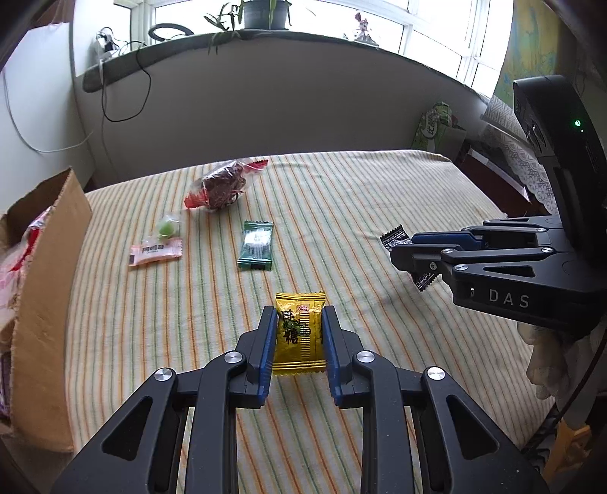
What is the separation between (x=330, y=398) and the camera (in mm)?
116

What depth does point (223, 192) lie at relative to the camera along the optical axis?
189 mm

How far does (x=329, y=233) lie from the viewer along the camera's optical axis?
0.658ft

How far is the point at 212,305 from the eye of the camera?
5.85 inches

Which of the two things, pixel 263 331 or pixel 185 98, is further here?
pixel 185 98

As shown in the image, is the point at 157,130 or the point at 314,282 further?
the point at 157,130

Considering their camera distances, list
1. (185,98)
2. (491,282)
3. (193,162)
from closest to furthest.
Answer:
1. (491,282)
2. (185,98)
3. (193,162)

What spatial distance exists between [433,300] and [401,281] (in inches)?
1.25

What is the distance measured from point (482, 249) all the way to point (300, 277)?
0.135m

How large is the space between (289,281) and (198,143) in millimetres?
581

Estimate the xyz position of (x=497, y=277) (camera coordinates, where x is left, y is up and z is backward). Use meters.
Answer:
(-0.078, -0.010, -0.066)

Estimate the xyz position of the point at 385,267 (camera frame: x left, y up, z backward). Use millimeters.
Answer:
(-71, -12, -183)

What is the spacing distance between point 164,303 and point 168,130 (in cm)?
57.3

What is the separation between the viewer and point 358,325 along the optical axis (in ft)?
0.487

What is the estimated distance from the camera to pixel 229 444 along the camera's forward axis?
0.043m

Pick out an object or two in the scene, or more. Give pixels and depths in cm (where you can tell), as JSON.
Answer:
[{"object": "yellow candy packet", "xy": [299, 334], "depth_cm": 11.3}, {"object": "small green candy", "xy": [166, 227], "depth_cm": 17.3}, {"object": "pink packet", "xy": [155, 250], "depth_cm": 16.6}, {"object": "cardboard box", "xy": [45, 304]}, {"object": "green packet", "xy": [256, 246], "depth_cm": 17.9}, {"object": "striped tablecloth", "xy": [341, 212], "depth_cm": 22.0}]

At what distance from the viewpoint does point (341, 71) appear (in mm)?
510

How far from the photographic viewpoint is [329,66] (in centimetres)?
49.3
